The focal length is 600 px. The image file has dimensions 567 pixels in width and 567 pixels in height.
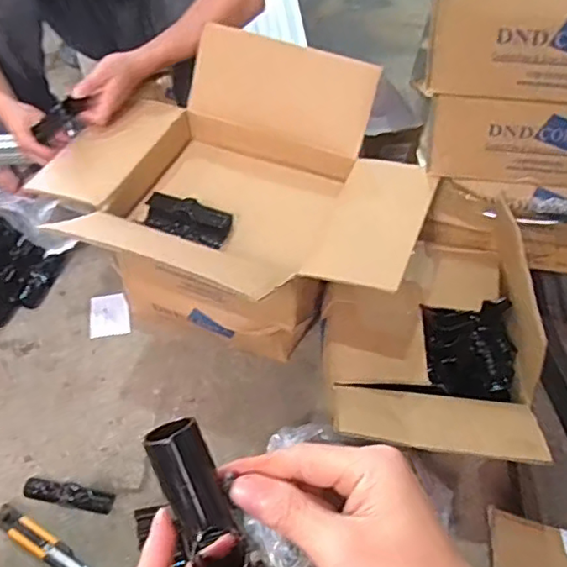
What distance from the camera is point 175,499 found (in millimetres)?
284

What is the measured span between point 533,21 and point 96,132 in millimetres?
663

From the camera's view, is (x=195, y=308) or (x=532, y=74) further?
(x=195, y=308)

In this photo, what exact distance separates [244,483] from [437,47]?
0.670 meters

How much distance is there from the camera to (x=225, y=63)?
100.4 centimetres

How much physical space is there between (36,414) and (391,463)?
0.807m

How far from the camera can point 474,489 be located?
33.03 inches

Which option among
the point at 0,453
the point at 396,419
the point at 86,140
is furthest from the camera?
the point at 86,140

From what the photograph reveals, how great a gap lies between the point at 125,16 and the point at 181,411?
829 mm

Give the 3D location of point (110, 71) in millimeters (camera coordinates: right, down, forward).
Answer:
(-270, -328, 1001)

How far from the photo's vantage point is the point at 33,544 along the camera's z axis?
806mm

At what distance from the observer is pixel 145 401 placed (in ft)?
3.183

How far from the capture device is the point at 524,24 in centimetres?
73.2

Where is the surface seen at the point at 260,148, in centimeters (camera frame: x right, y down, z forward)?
(-3.6, -22.1, 103.4)

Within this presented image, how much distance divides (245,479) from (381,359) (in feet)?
1.902

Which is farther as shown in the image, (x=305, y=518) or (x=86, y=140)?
(x=86, y=140)

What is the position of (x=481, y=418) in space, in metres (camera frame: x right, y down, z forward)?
(0.255, 0.174, 0.749)

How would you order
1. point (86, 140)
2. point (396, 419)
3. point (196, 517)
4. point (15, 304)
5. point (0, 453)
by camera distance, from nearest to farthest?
point (196, 517), point (396, 419), point (0, 453), point (86, 140), point (15, 304)

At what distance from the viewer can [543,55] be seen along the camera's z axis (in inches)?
29.35

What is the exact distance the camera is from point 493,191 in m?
0.904

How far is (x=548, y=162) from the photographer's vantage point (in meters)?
0.855

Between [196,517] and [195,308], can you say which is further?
[195,308]

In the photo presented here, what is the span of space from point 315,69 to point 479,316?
45.8cm
